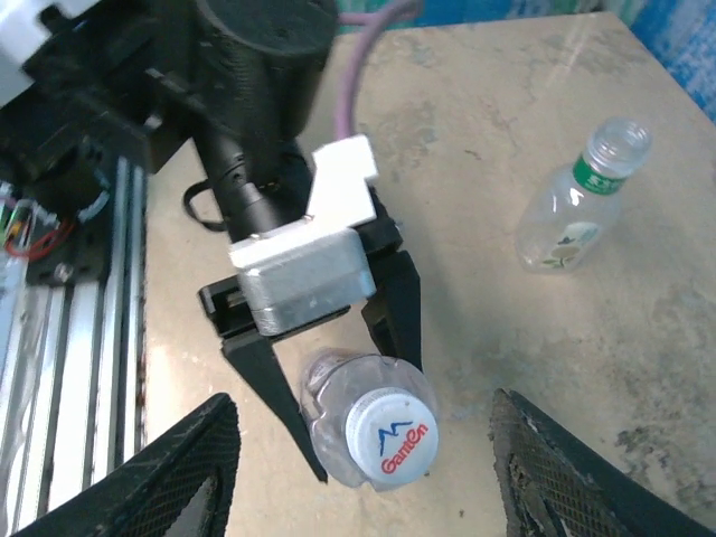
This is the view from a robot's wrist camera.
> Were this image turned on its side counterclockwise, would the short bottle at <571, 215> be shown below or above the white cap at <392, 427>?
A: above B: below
A
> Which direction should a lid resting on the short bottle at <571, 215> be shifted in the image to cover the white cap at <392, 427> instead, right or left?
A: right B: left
B
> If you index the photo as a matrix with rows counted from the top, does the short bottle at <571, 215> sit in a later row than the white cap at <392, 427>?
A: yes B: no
B
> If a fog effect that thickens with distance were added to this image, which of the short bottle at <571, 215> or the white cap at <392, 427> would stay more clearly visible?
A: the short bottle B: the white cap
B
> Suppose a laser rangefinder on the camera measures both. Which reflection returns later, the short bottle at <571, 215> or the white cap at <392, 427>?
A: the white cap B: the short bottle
B
